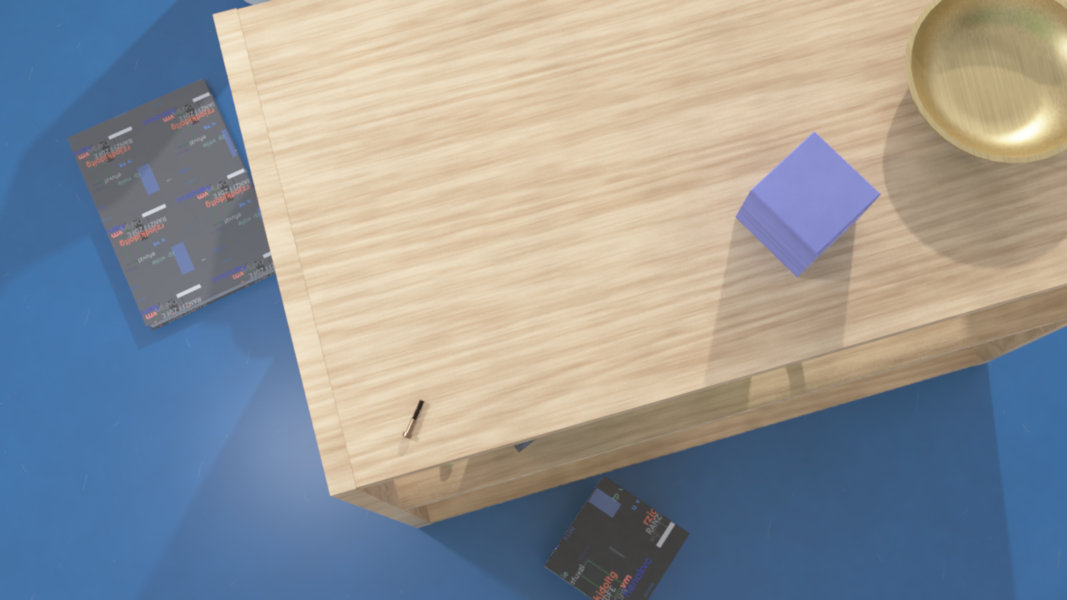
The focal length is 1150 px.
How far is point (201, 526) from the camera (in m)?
0.994
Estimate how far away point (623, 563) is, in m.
0.897
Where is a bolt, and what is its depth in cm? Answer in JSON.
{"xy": [413, 420], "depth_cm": 57.6}
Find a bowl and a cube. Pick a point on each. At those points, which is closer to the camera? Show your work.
Bowl: at (992, 76), depth ≈ 61.8 cm
Cube: at (805, 203), depth ≈ 55.9 cm
Comparison: 55.9 < 61.8
Closer to the camera: cube
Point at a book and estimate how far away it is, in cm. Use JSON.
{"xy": [175, 203], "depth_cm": 104.4}
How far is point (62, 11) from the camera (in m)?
1.106
